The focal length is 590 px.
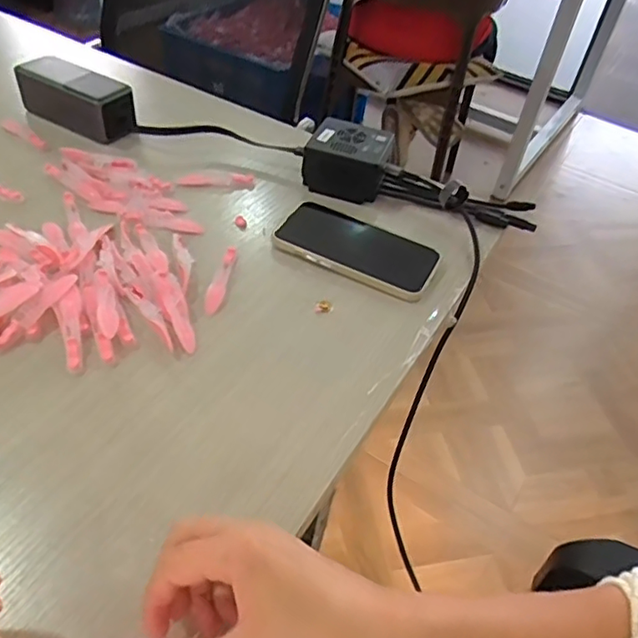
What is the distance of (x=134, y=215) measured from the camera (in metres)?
0.539

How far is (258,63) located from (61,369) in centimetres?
141.7

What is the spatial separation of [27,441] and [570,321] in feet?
4.959

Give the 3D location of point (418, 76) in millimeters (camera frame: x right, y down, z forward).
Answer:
(256, -623, 1508)

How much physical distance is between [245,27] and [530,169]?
109.8cm

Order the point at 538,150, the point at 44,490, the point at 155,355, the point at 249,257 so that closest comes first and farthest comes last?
the point at 44,490
the point at 155,355
the point at 249,257
the point at 538,150

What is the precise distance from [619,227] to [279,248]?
1844mm

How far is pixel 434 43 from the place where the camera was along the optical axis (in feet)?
4.788

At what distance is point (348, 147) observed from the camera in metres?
0.574

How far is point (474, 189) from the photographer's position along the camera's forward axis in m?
2.026

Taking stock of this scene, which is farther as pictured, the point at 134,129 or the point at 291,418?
the point at 134,129

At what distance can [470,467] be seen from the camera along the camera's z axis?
4.061ft

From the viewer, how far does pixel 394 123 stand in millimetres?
1839

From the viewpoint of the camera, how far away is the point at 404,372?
448 millimetres

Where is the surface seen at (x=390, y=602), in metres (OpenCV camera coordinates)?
(0.034, 0.137, 0.283)

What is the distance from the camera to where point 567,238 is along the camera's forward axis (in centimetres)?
189.4

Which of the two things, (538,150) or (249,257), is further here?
(538,150)

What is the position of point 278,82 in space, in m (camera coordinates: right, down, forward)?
(-0.113, -0.660, 1.635)

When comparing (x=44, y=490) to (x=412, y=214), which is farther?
(x=412, y=214)

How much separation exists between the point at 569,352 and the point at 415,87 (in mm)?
784

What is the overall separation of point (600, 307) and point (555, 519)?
0.729 metres

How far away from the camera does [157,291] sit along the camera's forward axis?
1.515ft

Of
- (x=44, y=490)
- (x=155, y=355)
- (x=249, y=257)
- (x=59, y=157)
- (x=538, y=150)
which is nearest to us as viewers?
(x=44, y=490)
